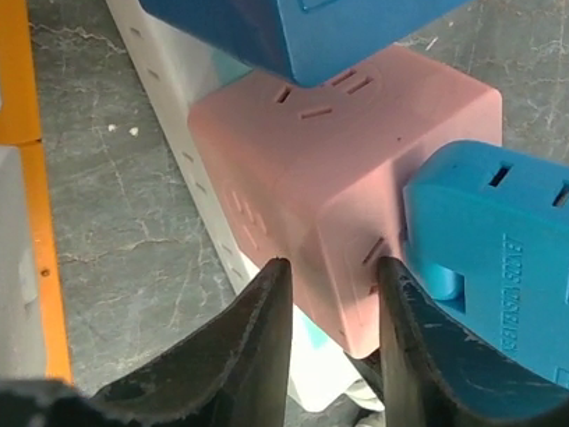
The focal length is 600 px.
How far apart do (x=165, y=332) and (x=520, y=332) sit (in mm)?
149

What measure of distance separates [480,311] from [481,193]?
0.035 metres

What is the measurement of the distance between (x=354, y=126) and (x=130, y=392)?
84 millimetres

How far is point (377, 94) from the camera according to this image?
0.477ft

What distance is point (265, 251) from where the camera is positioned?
0.553 feet

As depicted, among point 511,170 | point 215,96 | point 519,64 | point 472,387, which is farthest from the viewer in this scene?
point 519,64

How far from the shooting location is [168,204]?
0.696 feet

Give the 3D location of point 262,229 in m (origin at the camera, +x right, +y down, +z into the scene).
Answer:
(-0.005, 0.004, 0.158)

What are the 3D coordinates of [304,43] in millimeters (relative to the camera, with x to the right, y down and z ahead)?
(4, -28, 100)

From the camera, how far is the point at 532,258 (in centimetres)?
11.3

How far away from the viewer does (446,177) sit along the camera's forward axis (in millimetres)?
119

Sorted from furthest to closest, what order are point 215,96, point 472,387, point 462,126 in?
point 215,96 → point 462,126 → point 472,387

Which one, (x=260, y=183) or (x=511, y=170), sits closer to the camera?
(x=511, y=170)

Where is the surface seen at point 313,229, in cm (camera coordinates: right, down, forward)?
(0.6, 0.3, 12.9)

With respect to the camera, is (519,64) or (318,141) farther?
(519,64)

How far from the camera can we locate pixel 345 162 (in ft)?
0.430

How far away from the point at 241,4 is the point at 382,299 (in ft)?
0.218

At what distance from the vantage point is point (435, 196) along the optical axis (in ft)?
0.394

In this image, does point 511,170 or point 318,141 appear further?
point 318,141

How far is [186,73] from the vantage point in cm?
15.8

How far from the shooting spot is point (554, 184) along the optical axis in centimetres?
10.9

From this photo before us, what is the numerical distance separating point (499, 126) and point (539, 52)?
201 millimetres
